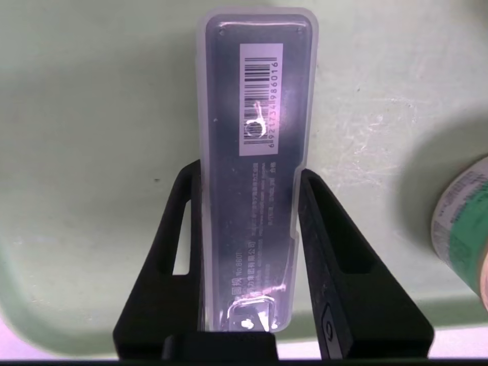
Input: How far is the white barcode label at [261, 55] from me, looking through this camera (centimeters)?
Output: 12.0 cm
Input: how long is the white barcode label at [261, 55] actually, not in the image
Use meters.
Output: 0.041 m
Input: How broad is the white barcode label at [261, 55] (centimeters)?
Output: 1.6 cm
